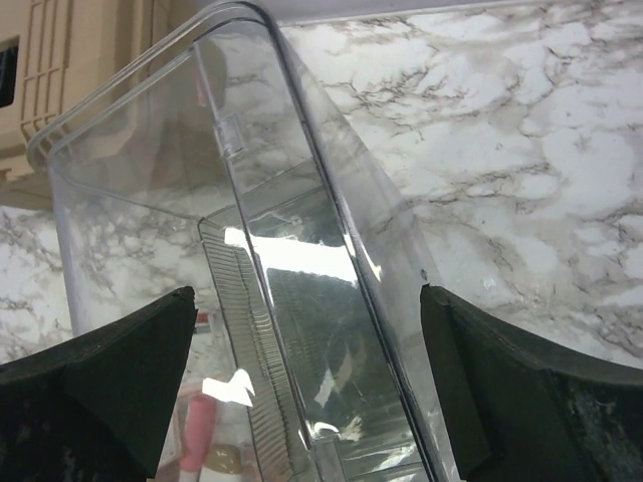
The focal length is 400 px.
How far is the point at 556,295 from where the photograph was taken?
1.277 ft

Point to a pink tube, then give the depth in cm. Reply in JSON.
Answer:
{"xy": [196, 437], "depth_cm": 48.8}

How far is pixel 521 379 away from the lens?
75mm

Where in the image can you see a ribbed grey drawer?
[247, 341]

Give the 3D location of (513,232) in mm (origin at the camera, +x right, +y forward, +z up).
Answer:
(199, 411, 12)

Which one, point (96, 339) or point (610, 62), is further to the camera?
point (610, 62)

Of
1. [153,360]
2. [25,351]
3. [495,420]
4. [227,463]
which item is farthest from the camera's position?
[25,351]

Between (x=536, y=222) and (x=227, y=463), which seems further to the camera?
(x=227, y=463)

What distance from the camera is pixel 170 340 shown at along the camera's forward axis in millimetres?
123

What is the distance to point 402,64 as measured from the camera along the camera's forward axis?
48.2 cm

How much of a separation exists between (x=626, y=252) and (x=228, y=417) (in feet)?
1.574

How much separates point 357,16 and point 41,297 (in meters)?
0.671

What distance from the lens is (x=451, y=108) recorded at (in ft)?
1.486

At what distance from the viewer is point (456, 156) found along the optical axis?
1.456 ft

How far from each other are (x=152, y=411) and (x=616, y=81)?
0.496m

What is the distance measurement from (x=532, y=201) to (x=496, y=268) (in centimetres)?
8.0

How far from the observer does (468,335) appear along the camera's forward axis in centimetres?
10.1

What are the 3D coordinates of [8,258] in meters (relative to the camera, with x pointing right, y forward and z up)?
(-0.576, 0.709, -0.027)

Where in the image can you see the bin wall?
(301,261)

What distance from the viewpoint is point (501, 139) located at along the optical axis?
0.428 m
